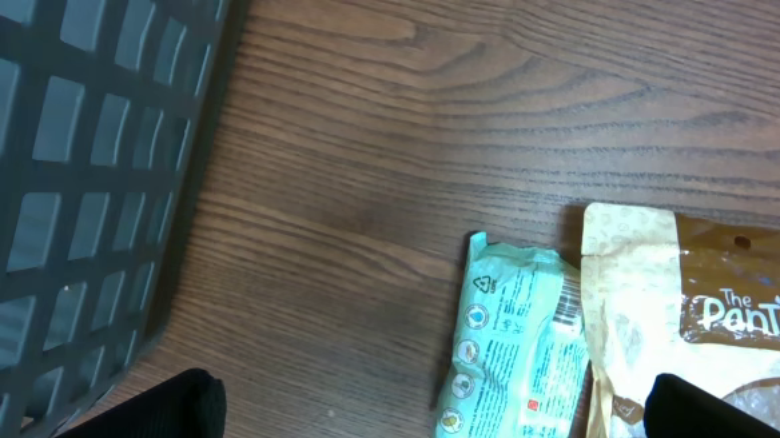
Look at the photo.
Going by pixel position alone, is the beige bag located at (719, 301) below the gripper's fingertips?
no
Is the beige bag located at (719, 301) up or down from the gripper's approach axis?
down
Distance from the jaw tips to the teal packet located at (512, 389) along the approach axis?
9.8 cm
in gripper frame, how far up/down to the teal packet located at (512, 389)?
9.6 cm down
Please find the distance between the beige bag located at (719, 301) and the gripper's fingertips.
16.9 cm
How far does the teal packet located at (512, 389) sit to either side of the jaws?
4.4 cm to the right
